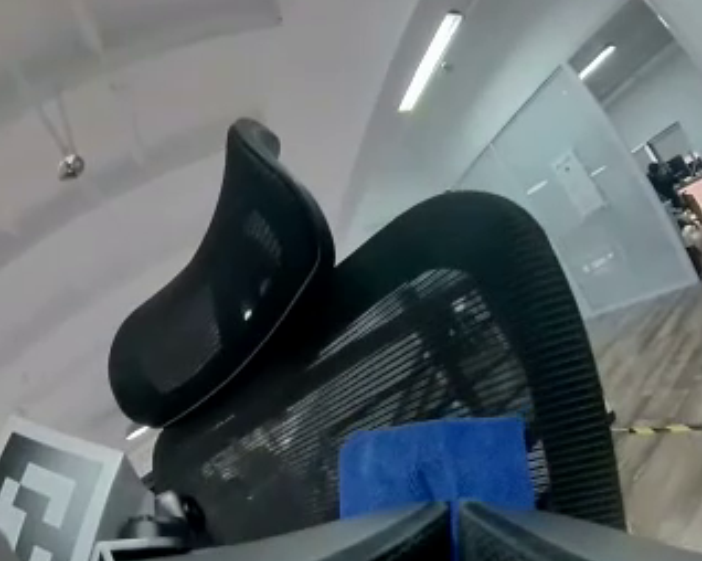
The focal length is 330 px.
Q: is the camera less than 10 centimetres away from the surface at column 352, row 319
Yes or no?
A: no
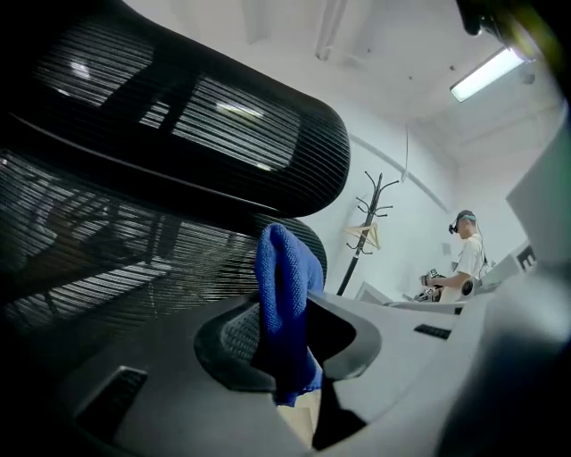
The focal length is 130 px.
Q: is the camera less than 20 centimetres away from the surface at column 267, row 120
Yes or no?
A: yes
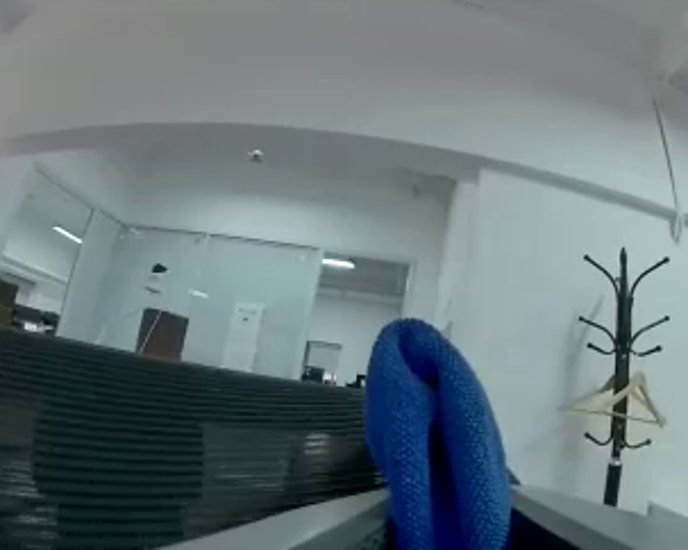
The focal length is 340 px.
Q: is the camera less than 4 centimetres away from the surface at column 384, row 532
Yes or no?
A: no
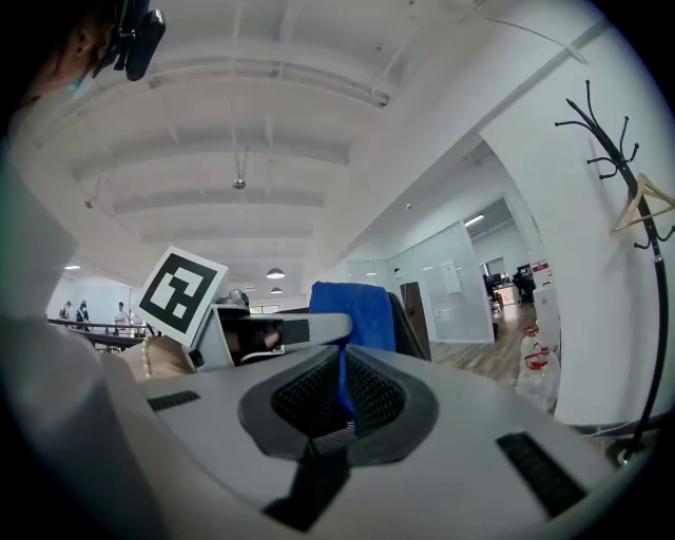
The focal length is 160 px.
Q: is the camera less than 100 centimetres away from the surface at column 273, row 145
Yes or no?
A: no
